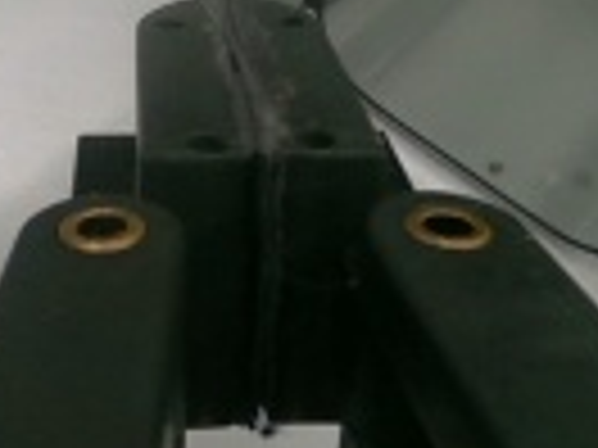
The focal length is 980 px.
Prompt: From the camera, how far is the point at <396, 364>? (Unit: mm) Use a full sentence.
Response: Seen from the camera, the point at <396, 364> lies at a depth of 75 millimetres.

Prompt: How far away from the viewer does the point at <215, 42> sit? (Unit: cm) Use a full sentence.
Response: Looking through the camera, the point at <215, 42> is about 10.4 centimetres away.

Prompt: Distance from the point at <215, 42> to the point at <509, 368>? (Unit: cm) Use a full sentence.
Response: distance from the point at <509, 368> to the point at <215, 42> is roughly 5.3 centimetres

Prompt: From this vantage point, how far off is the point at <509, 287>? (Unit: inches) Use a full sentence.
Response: Along the camera's viewing axis, the point at <509, 287> is 2.9 inches out.

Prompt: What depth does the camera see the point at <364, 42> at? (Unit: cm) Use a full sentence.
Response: Measured from the camera, the point at <364, 42> is 14.1 centimetres away.

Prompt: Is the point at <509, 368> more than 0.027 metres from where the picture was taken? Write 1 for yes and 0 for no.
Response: 1

